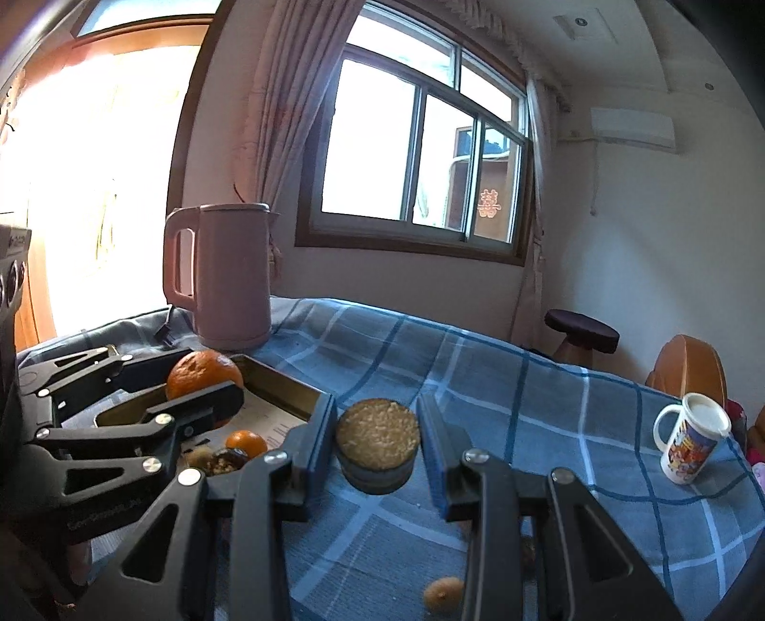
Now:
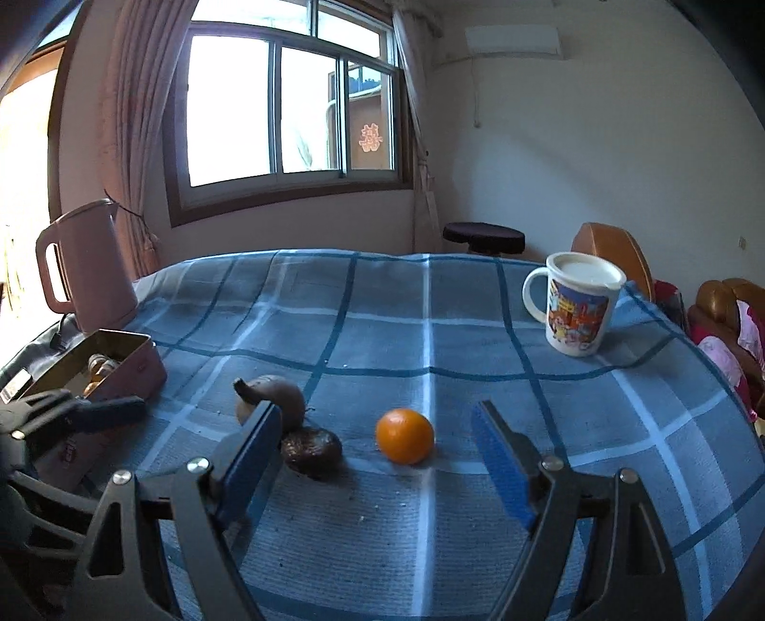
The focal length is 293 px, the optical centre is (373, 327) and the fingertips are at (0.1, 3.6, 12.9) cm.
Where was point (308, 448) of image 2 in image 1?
[530, 555]
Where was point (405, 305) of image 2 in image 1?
[565, 417]
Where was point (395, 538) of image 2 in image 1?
out of view
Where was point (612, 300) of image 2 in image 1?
[718, 443]
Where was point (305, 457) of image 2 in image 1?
[529, 562]
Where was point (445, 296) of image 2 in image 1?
[596, 414]
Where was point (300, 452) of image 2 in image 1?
[528, 557]
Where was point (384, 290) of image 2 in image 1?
[548, 397]
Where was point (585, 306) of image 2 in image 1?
[701, 447]
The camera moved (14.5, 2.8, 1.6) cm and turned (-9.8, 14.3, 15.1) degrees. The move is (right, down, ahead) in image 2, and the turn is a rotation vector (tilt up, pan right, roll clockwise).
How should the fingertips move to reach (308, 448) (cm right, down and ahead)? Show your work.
Same point in image 1: (530, 555)
Lens distortion: too large to triangulate
Depth ≈ 16.6 cm
Right of the camera ≈ -4.0 cm
Down from the camera ≈ 7.5 cm
From the fingertips = (right, down, depth) - fingertips = (-4.0, 7.5, 16.6) - (0.1, 3.6, 12.9) = (-4.1, 3.9, 3.7) cm
Would closing now pinch that exact spot? no
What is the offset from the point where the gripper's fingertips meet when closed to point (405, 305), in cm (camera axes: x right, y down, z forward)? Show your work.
Same point in image 1: (565, 417)
Lens distortion: too large to triangulate
Depth ≈ 37.0 cm
Right of the camera = (x - centre x) · depth / focal length = (405 - 373) · 37.0 / 293 = 4.0 cm
Down from the camera = (y - centre y) · depth / focal length = (305 - 327) · 37.0 / 293 = -2.8 cm
From the fingertips = (right, down, depth) - fingertips = (4.0, -2.8, 37.0) - (0.1, 3.6, 12.9) = (3.9, -6.4, 24.1) cm
Would closing now pinch that exact spot? no
